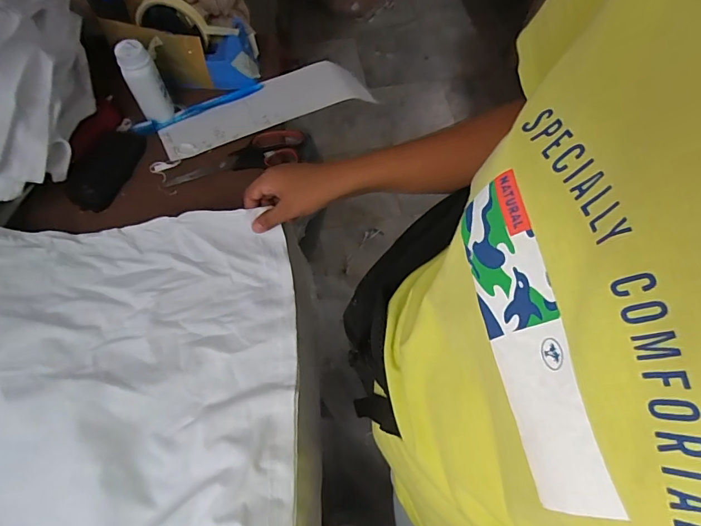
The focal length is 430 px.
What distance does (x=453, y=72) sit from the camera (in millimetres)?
1705

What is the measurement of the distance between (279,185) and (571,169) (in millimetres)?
317

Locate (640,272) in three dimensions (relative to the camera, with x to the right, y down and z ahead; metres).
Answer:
(0.108, 0.004, 0.160)

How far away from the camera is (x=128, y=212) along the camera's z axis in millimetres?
521

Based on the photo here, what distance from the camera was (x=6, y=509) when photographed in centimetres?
37.3

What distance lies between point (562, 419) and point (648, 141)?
116 mm

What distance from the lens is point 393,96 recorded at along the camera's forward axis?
163.3 centimetres

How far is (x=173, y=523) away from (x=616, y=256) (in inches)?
16.08

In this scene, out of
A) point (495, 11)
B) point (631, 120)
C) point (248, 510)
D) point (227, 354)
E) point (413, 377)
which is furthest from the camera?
point (495, 11)

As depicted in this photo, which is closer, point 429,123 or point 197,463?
point 197,463

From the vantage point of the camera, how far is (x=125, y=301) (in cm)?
46.2

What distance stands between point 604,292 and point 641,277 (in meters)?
0.01

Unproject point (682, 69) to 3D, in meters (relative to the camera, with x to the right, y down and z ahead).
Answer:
(0.126, -0.073, 0.162)

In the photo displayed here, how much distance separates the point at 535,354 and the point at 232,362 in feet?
1.07

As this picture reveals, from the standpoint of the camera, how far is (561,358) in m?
0.18

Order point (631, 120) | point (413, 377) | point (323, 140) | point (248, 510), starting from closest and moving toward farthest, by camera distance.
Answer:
point (631, 120) < point (413, 377) < point (248, 510) < point (323, 140)

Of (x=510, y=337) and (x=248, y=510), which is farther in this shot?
(x=248, y=510)

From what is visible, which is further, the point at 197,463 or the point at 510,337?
the point at 197,463

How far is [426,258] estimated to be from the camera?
0.39 metres

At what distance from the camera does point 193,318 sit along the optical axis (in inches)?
18.13

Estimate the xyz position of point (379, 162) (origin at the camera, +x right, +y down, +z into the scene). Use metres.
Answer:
(0.029, -0.103, 0.439)

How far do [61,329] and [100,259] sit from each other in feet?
0.28

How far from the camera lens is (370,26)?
1.77 metres
